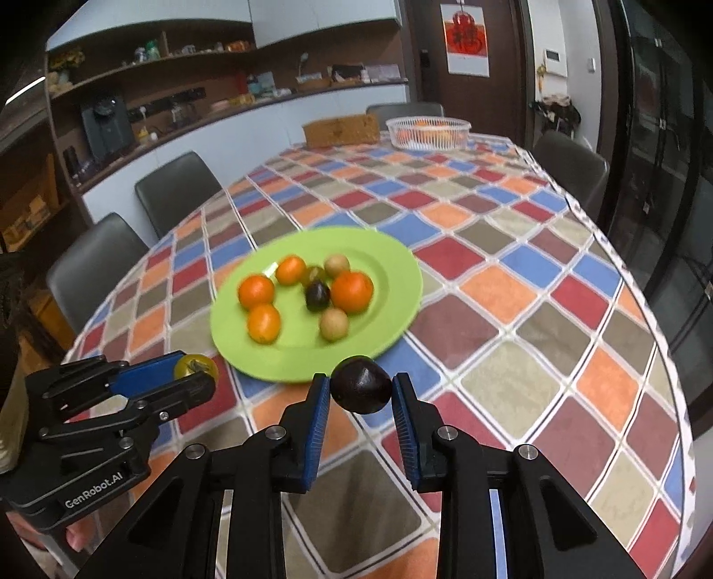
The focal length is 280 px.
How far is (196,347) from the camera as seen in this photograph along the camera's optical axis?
25.4 cm

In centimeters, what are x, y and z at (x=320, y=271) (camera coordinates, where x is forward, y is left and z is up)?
(27.2, 4.0, 3.6)

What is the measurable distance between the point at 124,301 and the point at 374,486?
19.01 inches

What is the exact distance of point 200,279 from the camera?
34.4 cm

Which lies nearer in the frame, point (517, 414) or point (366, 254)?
point (517, 414)

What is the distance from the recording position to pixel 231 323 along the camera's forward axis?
0.822 feet

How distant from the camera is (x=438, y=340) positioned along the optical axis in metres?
0.23

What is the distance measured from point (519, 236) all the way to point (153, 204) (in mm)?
1144

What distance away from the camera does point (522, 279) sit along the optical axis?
0.867 ft

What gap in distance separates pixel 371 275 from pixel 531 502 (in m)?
0.26

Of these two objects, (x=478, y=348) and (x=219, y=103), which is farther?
(x=219, y=103)

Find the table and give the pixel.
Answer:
(513,290)

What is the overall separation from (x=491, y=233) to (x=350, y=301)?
0.751 feet

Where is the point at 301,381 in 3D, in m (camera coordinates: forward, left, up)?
(0.192, 0.043, -0.054)

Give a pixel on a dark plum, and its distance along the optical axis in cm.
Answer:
(361, 385), 11.5 cm

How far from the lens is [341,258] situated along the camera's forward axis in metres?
0.28

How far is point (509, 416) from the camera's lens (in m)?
0.17

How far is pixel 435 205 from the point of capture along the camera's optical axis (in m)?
0.40

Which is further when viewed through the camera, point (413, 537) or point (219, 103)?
point (219, 103)
